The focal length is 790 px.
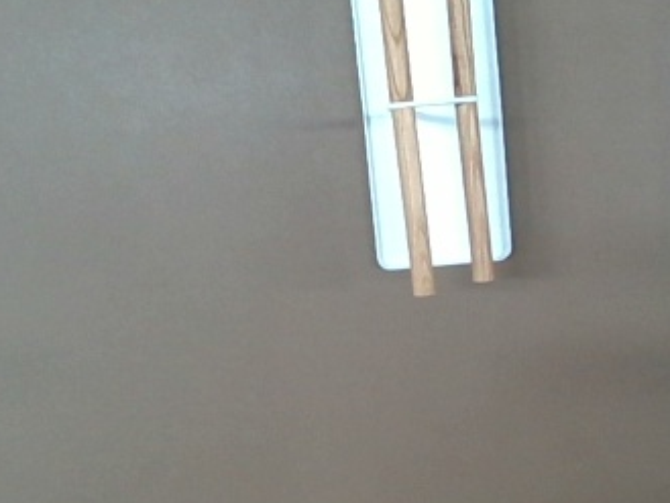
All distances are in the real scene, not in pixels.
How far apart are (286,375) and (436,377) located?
0.124 metres

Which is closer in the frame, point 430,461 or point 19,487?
point 430,461

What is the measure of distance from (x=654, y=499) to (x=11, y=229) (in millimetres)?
576

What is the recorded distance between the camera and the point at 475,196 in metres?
0.520

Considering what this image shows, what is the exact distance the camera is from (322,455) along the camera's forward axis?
2.169 feet

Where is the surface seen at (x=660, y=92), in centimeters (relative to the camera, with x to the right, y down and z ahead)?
(25.0, -12.2, 58.6)

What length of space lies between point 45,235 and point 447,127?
34.2 centimetres

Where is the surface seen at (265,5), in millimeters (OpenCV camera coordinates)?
(-51, -188, 621)

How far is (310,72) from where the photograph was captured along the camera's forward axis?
0.623 metres

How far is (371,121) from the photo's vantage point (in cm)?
60.8

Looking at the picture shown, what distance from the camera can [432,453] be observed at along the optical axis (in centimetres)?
64.8

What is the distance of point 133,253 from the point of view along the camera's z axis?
2.169 feet

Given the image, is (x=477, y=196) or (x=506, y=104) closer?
(x=477, y=196)

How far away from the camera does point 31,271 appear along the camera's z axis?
0.675 metres

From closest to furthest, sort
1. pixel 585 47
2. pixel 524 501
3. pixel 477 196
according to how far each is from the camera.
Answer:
pixel 477 196, pixel 585 47, pixel 524 501

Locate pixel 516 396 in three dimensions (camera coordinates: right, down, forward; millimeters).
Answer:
(149, 119, 632)

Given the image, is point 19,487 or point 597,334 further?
point 19,487

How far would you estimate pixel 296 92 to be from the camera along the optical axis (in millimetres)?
626

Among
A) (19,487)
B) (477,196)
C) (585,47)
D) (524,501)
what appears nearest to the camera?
(477,196)

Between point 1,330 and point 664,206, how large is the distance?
0.551 meters

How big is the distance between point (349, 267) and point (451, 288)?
8.3 cm

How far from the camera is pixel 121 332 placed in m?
0.671
